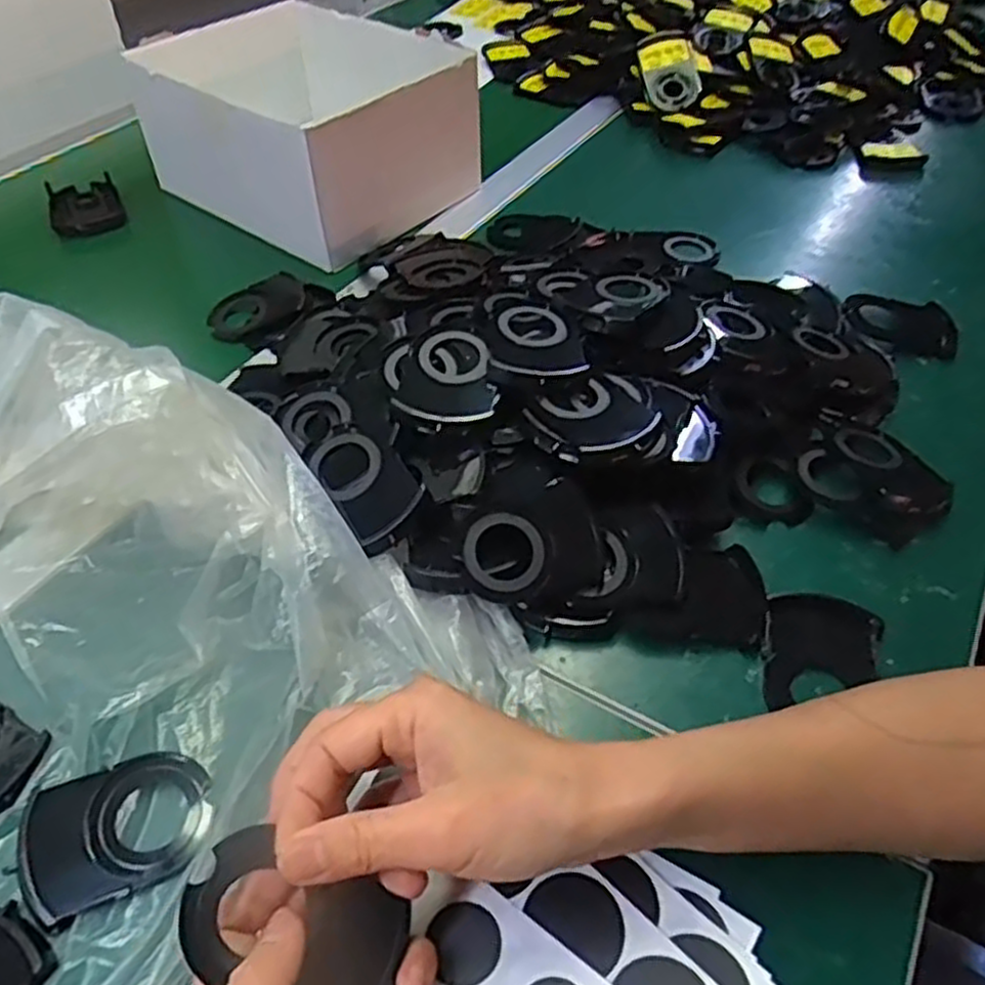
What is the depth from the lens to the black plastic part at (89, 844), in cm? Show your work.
Edges: (17, 874), (210, 783)
Physical size parallel to the image plane ≈ 9.1 cm
Size in the image = √((210 - 17)² + (874 - 783)²) = 213 px
Focal length ≈ 790 px
Distance from the camera = focal length × physical size / size in the image = 790 × 9.1 / 213 = 33.8 cm
